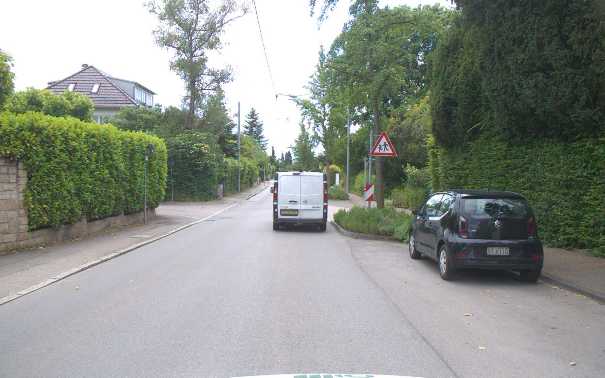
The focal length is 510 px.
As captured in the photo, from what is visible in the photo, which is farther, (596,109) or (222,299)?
(596,109)

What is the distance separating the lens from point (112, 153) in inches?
607

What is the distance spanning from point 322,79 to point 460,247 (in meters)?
8.89

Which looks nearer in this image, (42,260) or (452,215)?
(452,215)

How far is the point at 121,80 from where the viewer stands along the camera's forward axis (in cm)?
4644

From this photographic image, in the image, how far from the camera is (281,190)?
16371 millimetres

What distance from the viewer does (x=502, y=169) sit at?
48.1 feet

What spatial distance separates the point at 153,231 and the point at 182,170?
18.0 meters

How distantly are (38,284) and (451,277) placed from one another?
6.68 meters

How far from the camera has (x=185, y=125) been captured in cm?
3729

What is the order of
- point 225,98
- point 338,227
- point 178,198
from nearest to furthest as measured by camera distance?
point 338,227
point 178,198
point 225,98

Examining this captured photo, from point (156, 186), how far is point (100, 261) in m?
10.5

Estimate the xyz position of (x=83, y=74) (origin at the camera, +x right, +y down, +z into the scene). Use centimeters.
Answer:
(-2026, -965, 4606)

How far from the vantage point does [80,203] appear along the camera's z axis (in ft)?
43.9

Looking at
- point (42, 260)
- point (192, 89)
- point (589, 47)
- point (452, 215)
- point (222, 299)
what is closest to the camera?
point (222, 299)

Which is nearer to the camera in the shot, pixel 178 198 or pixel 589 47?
pixel 589 47

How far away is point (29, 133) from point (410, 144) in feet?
99.4

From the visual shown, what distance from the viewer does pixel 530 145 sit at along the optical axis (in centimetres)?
1303

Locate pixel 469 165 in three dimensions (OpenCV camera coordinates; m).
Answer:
(5.47, -0.67, 17.14)

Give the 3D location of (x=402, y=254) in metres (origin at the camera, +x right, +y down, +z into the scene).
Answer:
(2.15, 1.48, 11.55)

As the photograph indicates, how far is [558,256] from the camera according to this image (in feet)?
33.8

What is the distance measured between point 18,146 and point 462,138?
1359cm

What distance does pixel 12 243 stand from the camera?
1081 cm
